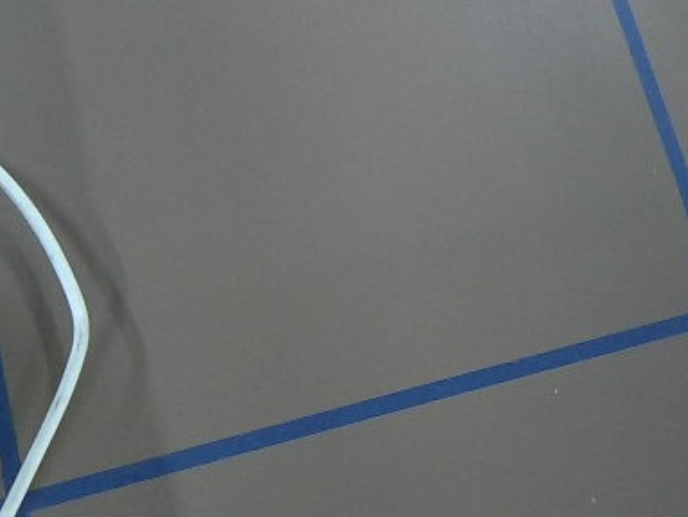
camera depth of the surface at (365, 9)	0.494 m
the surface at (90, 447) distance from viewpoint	0.435 m
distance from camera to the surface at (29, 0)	0.474 m
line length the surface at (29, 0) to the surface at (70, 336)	0.194 m
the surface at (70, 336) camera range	0.444 m
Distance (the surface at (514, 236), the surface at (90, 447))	0.258 m
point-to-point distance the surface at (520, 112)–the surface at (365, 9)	0.111 m
